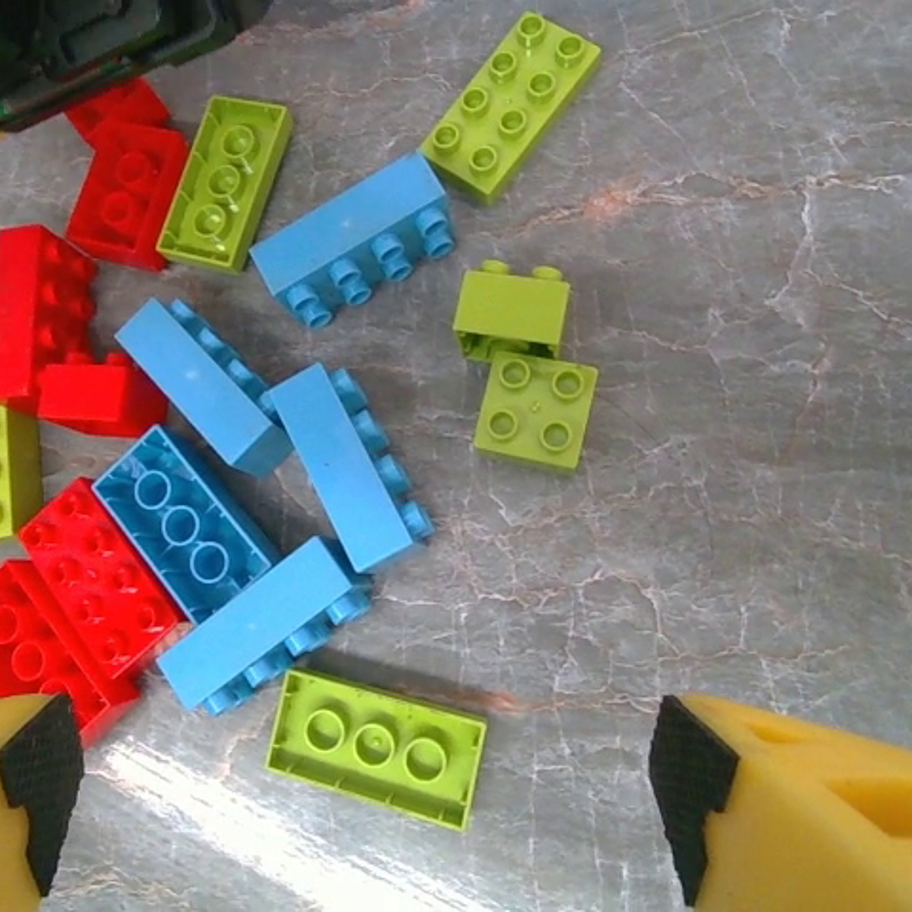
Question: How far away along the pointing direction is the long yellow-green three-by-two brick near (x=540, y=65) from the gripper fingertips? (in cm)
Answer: About 21.8 cm, forward only.

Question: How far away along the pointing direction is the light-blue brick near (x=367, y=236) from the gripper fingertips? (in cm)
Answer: About 17.1 cm, forward only.

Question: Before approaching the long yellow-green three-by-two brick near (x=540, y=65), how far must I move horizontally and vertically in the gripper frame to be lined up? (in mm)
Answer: Go 61 mm to the right and 80 mm up.

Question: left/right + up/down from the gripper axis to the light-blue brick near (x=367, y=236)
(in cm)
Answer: The sideways and vertical offset from the gripper's axis to the light-blue brick near (x=367, y=236) is 0.2 cm to the right and 3.1 cm up.

